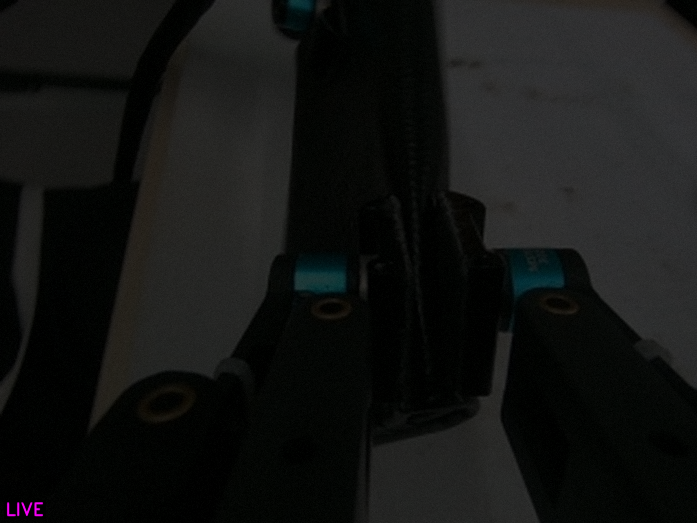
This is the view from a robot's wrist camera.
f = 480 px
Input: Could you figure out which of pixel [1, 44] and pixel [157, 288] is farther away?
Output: Pixel [1, 44].
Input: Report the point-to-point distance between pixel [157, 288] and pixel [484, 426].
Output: 0.166 m.
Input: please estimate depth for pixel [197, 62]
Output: 0.372 m.
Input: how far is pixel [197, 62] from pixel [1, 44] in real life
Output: 1.743 m.
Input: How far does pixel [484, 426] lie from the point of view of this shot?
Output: 0.202 m.
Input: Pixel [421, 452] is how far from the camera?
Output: 0.193 m.
